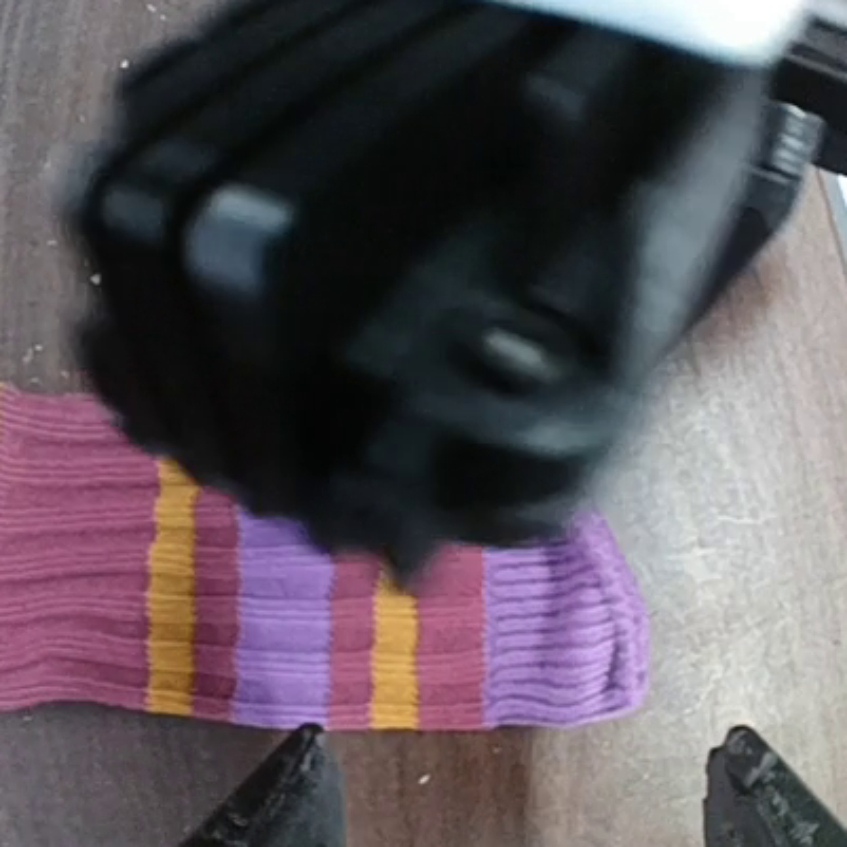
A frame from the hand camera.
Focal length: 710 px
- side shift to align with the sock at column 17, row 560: Left: 5.0 in.
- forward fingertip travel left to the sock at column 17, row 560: 2.0 in.
